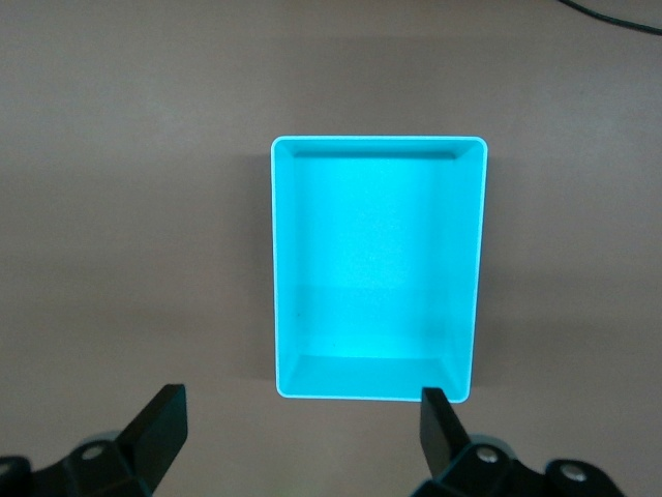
sideways offset of the turquoise bin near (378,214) from fingertips ... 0.076m right
the turquoise bin offset above or below gripper aim (wrist camera) ... 0.063m up
fingers to the turquoise bin forward along the tool axis ... 0.401m
